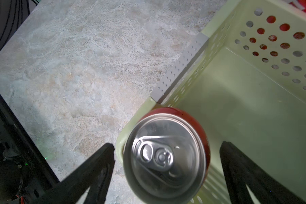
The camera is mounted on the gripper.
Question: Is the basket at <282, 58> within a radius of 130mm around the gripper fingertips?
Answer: no

